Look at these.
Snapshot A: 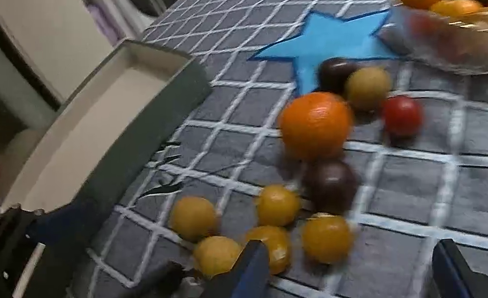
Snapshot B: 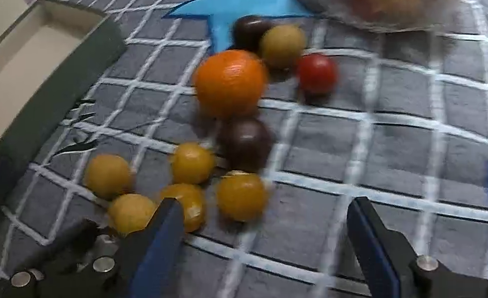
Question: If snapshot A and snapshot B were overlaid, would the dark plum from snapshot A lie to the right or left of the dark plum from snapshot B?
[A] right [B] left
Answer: [A] right

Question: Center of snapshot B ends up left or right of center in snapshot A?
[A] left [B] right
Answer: [B] right

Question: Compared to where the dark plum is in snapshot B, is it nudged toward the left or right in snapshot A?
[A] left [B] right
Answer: [B] right

